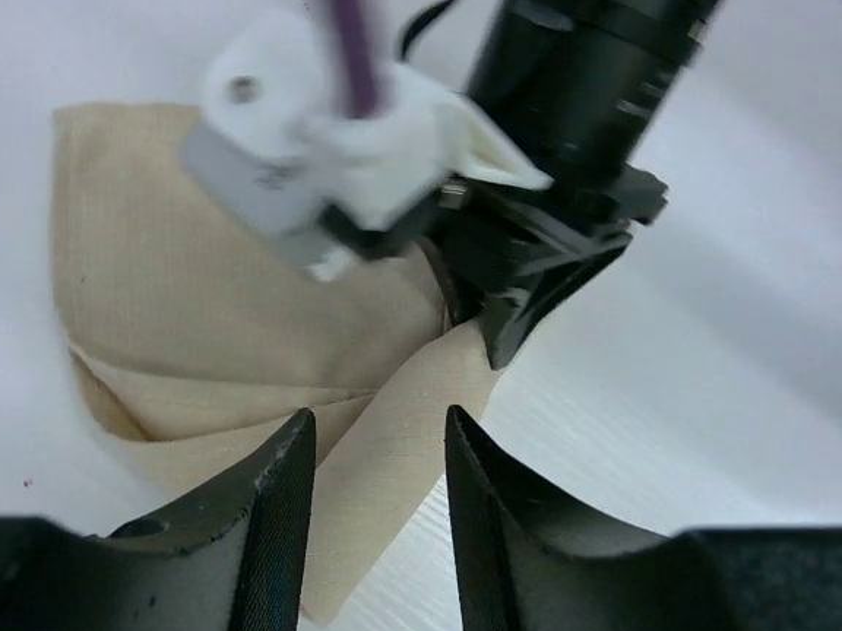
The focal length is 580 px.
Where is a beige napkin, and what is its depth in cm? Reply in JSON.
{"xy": [203, 338], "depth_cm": 26.1}
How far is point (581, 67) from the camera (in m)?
0.145
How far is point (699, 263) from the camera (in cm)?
31.6
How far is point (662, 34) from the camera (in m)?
0.142
